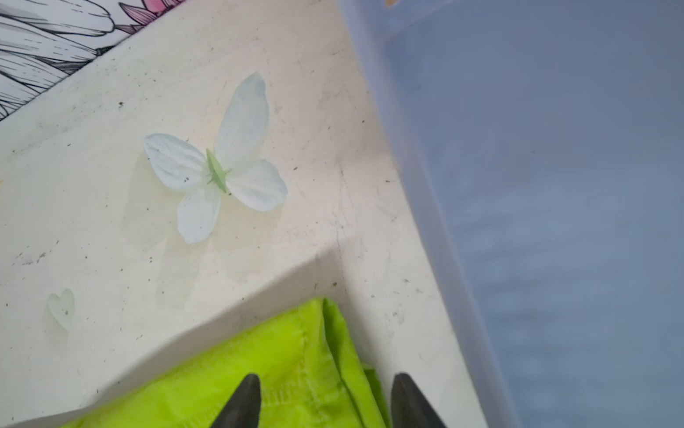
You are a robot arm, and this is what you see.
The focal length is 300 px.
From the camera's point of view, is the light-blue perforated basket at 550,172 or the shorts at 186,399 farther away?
the shorts
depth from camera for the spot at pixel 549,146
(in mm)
141 mm
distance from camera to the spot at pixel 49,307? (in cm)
24.2 cm
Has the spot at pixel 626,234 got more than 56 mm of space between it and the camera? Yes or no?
yes
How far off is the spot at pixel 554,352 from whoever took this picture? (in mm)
141 mm
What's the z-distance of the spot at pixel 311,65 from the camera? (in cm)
17.7 cm
